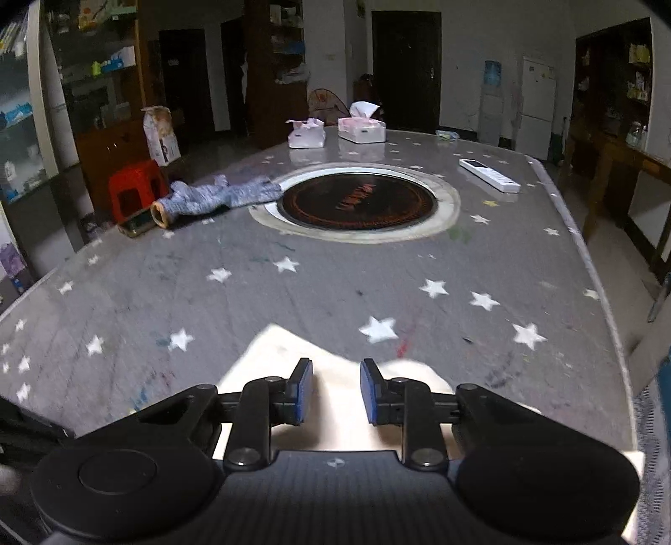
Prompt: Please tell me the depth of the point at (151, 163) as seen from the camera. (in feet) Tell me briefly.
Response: The point at (151, 163) sits about 5.3 feet away.

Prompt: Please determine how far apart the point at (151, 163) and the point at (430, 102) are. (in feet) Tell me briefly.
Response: Around 13.1 feet, point to point.

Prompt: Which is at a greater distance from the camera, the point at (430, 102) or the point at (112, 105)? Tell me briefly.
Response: That's the point at (430, 102).

